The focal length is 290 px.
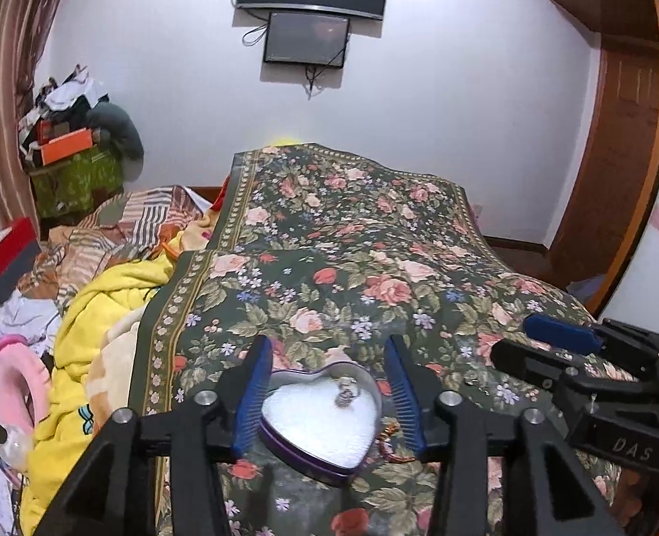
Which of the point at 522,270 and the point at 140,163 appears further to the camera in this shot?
the point at 522,270

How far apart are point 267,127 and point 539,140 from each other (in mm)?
1801

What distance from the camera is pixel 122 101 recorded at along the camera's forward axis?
3.741 ft

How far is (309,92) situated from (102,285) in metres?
1.364

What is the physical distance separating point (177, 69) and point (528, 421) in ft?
5.746

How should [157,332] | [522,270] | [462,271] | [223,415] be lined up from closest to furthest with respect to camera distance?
[223,415], [157,332], [462,271], [522,270]

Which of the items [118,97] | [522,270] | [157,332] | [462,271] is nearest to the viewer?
[157,332]

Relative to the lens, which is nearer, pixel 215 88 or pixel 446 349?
pixel 446 349

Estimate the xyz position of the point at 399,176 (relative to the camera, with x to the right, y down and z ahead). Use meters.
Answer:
(0.222, -0.290, 0.873)

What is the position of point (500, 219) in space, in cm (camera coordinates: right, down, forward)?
(124.8, -35.3, 185.7)

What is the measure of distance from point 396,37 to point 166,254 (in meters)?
1.527

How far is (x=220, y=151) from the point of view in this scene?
1.437 metres

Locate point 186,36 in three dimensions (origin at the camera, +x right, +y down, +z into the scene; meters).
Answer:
(-0.751, -1.211, 1.026)

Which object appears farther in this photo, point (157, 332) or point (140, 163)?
point (140, 163)

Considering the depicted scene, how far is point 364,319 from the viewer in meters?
0.313

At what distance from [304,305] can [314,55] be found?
134.4cm

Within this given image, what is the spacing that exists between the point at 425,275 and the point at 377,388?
0.207 m

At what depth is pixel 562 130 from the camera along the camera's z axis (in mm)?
1446

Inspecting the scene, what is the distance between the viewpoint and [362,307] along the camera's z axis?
32.2 centimetres

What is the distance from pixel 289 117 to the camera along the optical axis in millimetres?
1380

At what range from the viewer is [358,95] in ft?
4.400

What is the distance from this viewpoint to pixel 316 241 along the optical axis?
22.96 inches

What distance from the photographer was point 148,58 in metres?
1.041
